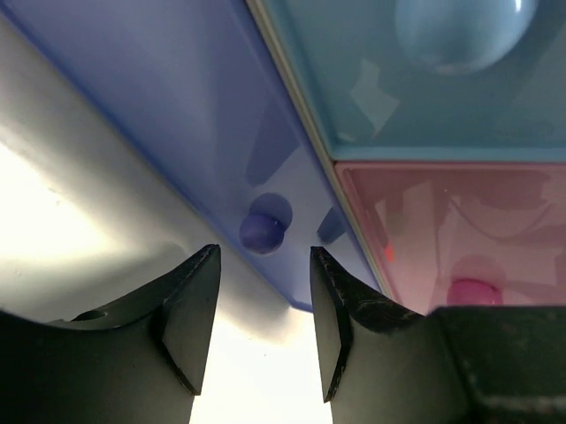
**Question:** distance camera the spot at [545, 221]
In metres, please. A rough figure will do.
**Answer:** Approximately 0.10 m

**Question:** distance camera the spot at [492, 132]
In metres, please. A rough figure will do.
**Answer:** Approximately 0.08 m

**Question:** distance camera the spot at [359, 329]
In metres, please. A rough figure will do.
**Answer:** Approximately 0.07 m

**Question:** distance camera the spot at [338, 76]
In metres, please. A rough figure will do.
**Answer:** Approximately 0.08 m

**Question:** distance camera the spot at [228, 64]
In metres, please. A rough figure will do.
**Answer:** Approximately 0.09 m

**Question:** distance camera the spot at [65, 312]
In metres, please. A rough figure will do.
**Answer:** Approximately 0.12 m

